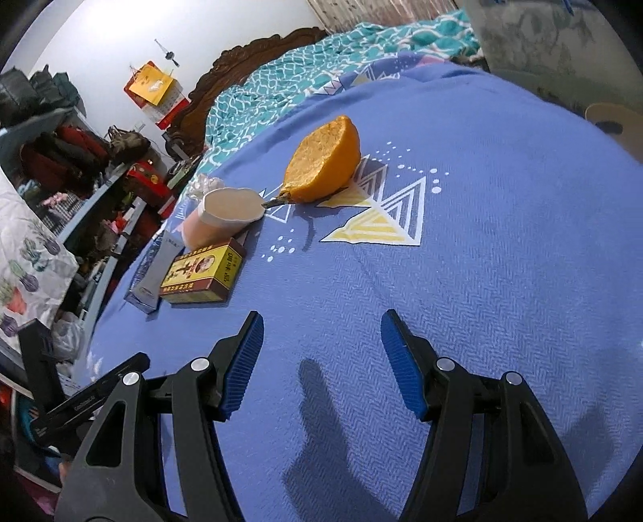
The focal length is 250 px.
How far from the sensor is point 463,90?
0.227 metres

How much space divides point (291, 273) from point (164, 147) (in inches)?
97.49

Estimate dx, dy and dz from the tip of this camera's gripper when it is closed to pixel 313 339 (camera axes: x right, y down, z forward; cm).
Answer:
(-0.5, 1.2, 1.6)

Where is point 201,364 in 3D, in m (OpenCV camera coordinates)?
(-0.040, 0.036, 0.073)

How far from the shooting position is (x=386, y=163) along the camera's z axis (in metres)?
0.216

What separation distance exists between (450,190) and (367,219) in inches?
2.63

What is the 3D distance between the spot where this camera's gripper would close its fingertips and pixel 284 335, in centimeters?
4.1

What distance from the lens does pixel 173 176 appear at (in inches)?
69.52

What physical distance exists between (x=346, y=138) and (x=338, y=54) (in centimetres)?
162.7

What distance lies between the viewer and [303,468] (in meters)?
0.097

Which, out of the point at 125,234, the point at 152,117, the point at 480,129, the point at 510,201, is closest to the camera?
the point at 510,201

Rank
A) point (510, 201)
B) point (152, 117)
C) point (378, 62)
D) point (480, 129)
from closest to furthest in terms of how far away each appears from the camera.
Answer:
1. point (510, 201)
2. point (480, 129)
3. point (378, 62)
4. point (152, 117)

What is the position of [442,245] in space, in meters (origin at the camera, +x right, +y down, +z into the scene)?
(0.073, -0.009, 0.136)

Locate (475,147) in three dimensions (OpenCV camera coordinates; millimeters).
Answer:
(132, -96, 166)

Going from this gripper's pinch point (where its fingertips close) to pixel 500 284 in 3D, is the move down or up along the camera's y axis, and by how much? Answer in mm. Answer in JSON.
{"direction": "up", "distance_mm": 24}

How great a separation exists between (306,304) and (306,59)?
2050mm

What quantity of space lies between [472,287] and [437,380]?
65mm

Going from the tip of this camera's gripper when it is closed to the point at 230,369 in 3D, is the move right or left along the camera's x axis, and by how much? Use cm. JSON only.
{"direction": "left", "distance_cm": 3.2}

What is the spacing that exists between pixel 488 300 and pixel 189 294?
0.247 m

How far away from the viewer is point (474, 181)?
0.486 feet

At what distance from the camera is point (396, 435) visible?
89 millimetres

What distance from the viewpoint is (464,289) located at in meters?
0.114

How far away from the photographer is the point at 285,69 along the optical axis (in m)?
1.523

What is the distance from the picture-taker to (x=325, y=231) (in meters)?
0.200

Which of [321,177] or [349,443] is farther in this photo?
[321,177]

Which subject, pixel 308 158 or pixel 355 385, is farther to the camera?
pixel 308 158

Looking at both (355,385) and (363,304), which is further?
(363,304)
